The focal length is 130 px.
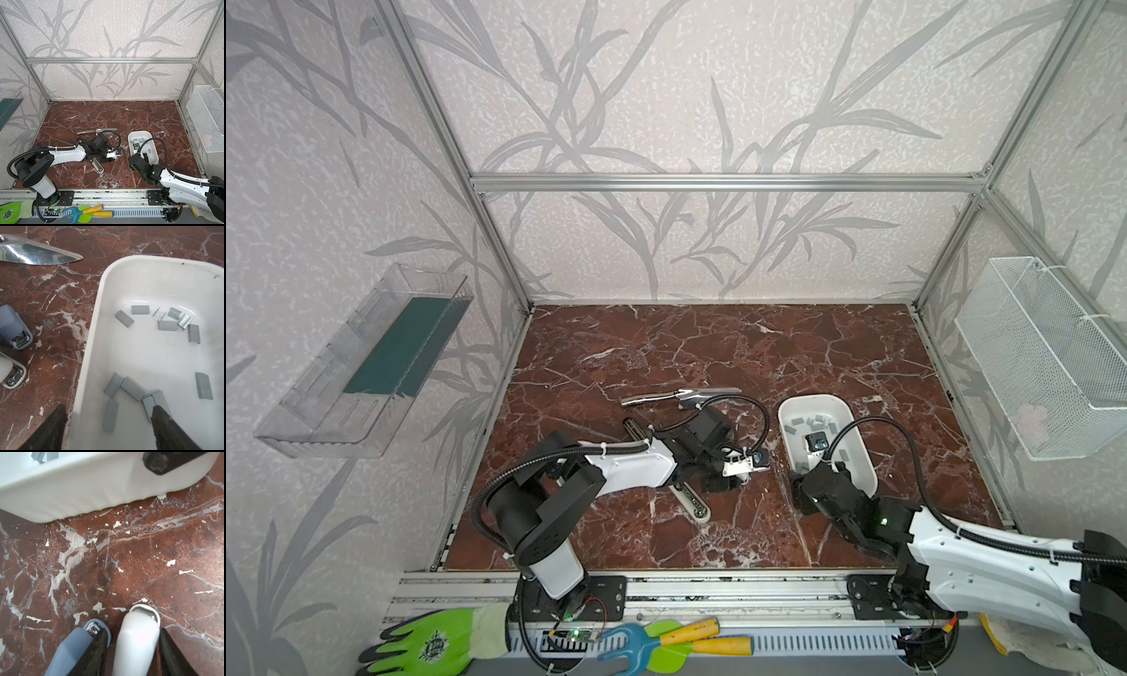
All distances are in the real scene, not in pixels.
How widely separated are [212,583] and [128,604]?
77 millimetres

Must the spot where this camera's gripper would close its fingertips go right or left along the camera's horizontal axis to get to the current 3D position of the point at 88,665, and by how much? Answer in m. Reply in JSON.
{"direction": "left", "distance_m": 0.026}

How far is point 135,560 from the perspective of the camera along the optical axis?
0.123 m

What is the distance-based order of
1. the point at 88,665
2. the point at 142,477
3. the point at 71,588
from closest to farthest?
1. the point at 88,665
2. the point at 142,477
3. the point at 71,588

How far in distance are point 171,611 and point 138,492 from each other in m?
0.103

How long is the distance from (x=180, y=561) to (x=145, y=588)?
0.041 metres

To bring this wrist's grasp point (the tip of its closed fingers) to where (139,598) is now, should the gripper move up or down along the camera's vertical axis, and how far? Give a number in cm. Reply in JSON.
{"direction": "up", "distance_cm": 2.0}

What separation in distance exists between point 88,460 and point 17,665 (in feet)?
0.632

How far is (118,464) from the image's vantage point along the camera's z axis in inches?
3.16

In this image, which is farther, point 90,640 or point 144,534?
point 144,534

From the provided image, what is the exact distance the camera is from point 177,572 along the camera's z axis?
0.350ft

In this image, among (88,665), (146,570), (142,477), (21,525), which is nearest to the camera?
(88,665)

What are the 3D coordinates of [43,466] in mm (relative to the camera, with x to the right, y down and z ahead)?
(-41, -56, 86)

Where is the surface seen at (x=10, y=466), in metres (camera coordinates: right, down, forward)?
(-0.120, -0.111, 0.177)

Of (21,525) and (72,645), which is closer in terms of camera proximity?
(72,645)

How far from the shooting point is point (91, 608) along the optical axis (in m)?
0.132

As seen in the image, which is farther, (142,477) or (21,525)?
(21,525)

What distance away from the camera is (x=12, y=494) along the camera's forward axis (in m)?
0.109

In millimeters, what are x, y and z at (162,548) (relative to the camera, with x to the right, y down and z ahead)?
(49, -14, 115)

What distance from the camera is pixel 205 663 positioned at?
0.089m

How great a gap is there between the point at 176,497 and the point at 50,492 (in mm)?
112

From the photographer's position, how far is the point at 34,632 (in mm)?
151

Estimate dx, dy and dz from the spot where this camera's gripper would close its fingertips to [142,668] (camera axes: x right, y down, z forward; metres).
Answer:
(0.002, 0.007, -0.021)

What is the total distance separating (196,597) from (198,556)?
0.111 ft

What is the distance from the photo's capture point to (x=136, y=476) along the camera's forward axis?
0.088 meters

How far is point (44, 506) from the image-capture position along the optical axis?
0.415ft

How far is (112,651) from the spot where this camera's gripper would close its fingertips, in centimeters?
3.7
